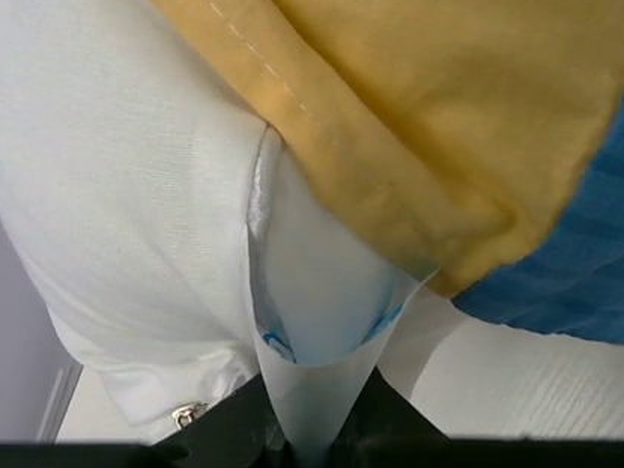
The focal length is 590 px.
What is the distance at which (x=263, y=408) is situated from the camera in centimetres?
9.5

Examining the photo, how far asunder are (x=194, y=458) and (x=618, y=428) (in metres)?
0.26

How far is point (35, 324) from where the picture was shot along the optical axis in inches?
20.07

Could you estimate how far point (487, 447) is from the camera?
32mm

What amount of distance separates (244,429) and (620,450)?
0.06 m

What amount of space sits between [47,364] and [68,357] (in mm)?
18

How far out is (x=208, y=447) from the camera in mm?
76

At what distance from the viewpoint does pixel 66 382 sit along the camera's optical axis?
53.2 cm

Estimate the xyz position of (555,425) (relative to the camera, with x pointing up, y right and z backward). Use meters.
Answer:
(-0.097, 0.124, -0.285)

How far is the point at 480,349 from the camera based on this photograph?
1.027 ft

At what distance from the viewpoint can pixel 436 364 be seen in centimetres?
32.7

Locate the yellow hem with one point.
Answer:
(372, 163)

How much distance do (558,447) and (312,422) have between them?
6.2 cm

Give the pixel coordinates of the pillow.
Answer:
[116,179]

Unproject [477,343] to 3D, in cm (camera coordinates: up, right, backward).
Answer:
(-6.0, 9.1, -31.5)

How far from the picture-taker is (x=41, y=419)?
0.55 m
